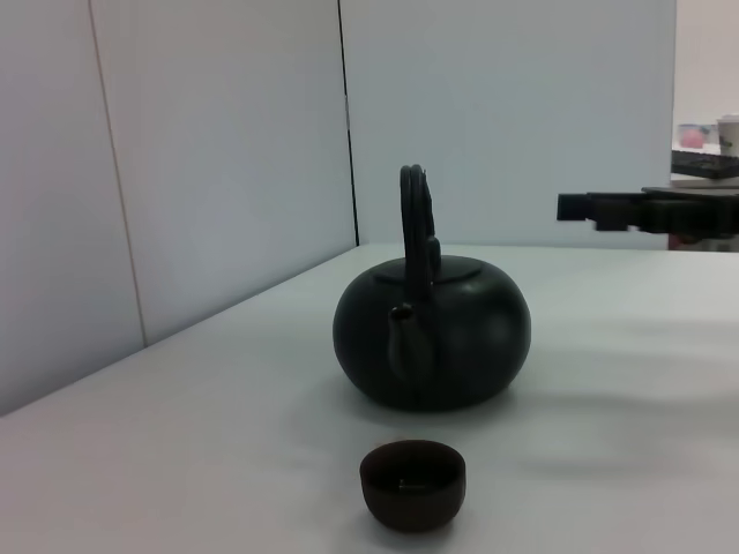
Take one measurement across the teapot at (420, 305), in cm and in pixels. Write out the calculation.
Real span: about 11.8 cm
Edge pixels: (343, 370), (476, 259)
Span in the image = sqrt((476 - 343)^2 + (370 - 259)^2) = 173 px
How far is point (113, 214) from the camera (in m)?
0.62
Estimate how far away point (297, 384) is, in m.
0.53
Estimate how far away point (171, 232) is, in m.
0.69
